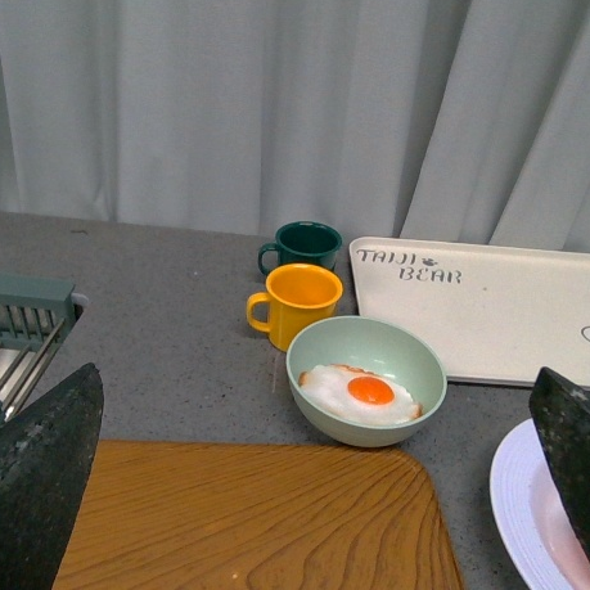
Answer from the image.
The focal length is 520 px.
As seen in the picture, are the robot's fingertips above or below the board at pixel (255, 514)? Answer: In the picture, the robot's fingertips are above the board at pixel (255, 514).
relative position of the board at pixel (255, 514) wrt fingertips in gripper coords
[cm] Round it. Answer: Head 2 cm left, 25 cm down and 15 cm forward.
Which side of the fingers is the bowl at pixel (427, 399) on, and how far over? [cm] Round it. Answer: That's 13 cm right.
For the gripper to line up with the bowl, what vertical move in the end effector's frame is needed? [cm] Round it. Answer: 23 cm down in the wrist view.
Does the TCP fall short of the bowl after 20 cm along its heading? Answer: Yes
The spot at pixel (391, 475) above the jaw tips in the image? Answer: No.
